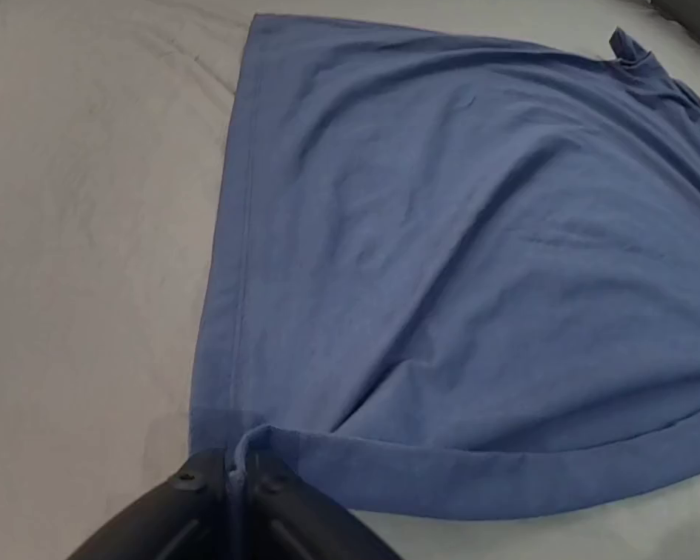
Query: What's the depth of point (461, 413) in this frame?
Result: 0.182 m.
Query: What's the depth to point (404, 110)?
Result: 0.330 m.
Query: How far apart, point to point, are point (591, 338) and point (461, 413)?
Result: 0.097 m.
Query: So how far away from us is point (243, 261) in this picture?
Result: 0.220 m.
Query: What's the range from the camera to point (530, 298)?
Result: 0.227 m.
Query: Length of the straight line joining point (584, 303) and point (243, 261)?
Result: 0.199 m.
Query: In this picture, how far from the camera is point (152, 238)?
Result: 0.223 m.
